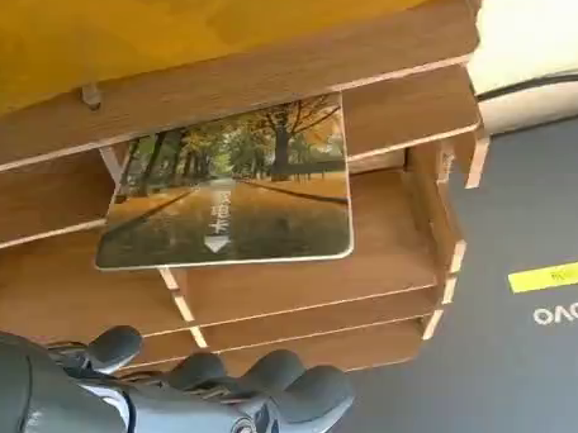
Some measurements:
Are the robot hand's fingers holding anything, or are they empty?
They are empty.
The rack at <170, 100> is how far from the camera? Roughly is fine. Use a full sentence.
From the viewpoint of this photo, the rack at <170, 100> is 14 cm away.
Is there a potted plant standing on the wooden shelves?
No, there isn't.
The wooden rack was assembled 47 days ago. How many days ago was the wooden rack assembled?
47 days ago
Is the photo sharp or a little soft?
The photo is a little soft, with fine details slightly blurred.
